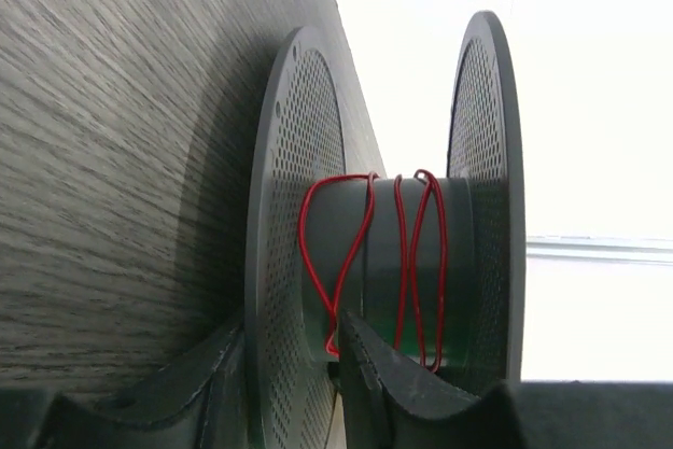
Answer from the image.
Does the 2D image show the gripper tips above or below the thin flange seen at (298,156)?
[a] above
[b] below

b

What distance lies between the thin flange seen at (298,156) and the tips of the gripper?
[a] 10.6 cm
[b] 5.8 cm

b

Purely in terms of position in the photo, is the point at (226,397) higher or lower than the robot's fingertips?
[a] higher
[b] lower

b

